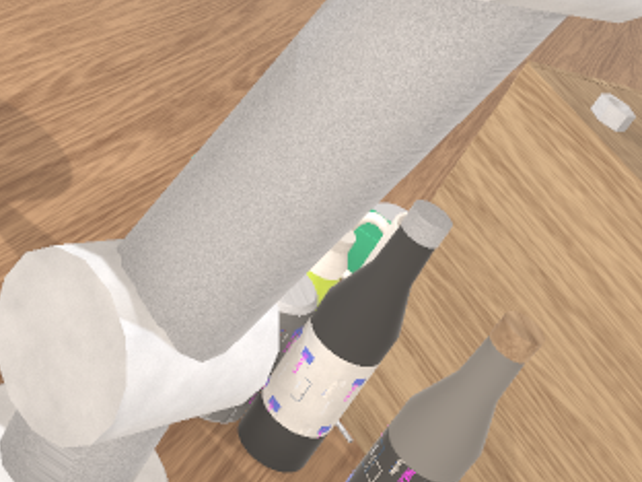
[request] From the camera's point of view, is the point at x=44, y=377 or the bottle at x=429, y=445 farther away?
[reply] the bottle at x=429, y=445
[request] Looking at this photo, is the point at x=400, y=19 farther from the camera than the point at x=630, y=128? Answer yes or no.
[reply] no
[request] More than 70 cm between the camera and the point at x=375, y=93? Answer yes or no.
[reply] no
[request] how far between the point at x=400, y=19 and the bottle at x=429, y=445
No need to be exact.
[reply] 34 cm
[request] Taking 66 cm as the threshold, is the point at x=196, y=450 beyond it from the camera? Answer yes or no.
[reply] yes
